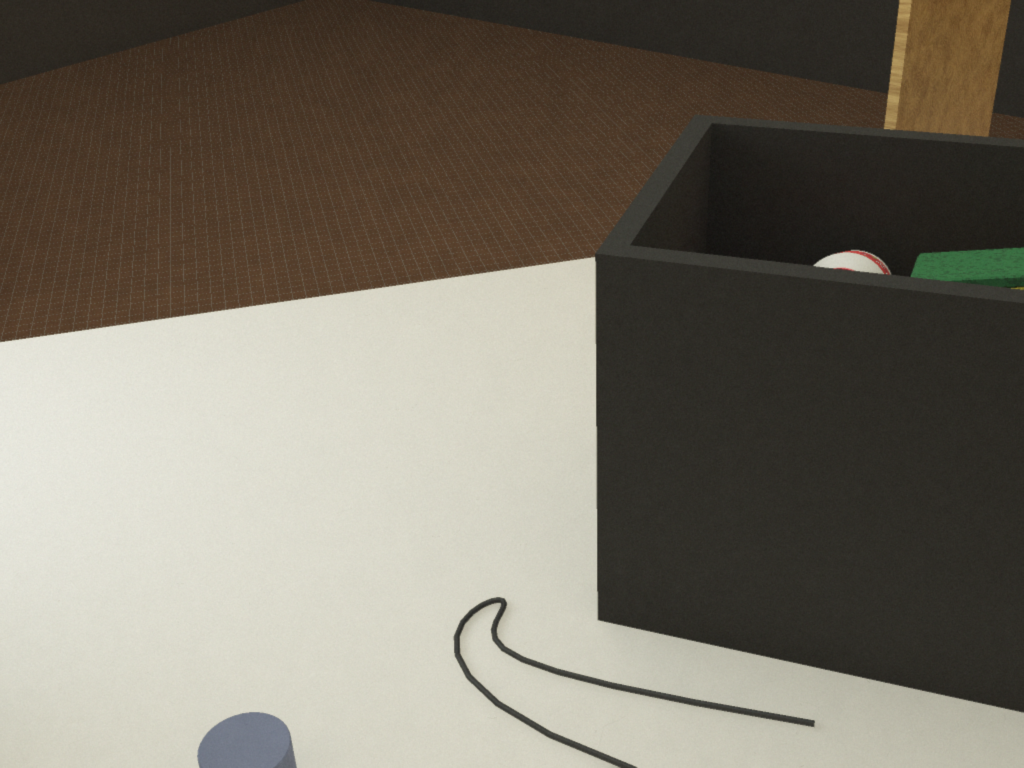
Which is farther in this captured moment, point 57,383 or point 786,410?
point 57,383

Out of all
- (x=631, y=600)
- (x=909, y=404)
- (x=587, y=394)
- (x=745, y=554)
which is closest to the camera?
(x=909, y=404)

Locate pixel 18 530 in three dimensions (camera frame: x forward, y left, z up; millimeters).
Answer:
(751, 308, -91)

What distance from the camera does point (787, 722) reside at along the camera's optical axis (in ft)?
1.94

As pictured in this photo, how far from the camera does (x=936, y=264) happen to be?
1.954 feet

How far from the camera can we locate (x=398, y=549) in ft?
2.36

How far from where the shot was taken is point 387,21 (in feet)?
14.42

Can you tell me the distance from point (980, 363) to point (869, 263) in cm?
10.9

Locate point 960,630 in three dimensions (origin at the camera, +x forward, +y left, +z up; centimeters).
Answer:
(57.9, -21.6, -11.9)

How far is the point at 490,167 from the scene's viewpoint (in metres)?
3.08

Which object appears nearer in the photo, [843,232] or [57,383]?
[843,232]

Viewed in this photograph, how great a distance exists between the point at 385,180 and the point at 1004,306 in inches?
103.67

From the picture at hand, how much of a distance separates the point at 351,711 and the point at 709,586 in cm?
19.3

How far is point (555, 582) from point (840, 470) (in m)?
0.20

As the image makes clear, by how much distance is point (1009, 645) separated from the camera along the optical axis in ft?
1.88

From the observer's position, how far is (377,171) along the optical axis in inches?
121.47

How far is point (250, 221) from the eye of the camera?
9.307 feet

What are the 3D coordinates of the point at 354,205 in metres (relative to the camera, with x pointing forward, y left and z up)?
(2.895, 0.379, 0.429)

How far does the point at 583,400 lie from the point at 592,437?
4.8cm

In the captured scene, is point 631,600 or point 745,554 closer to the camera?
point 745,554

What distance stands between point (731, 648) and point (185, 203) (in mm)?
2557

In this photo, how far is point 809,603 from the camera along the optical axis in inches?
23.73

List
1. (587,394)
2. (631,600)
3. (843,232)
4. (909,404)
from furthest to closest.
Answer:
1. (587,394)
2. (843,232)
3. (631,600)
4. (909,404)
